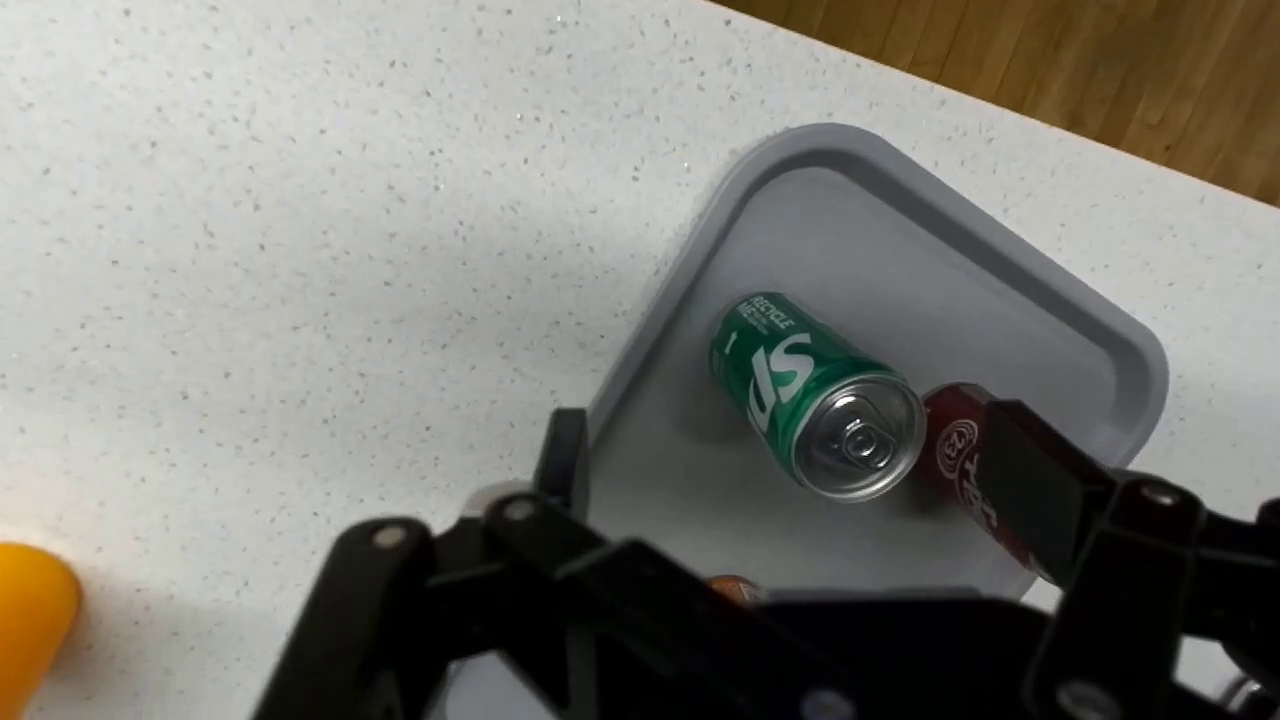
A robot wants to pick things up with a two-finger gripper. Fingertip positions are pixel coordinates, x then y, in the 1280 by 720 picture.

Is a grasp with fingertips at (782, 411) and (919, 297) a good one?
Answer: No

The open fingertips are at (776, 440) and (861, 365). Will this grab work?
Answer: No

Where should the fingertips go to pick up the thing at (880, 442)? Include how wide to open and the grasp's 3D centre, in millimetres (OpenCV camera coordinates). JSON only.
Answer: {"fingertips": [[753, 472], [892, 339]], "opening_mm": 78, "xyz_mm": [71, 23, 298]}

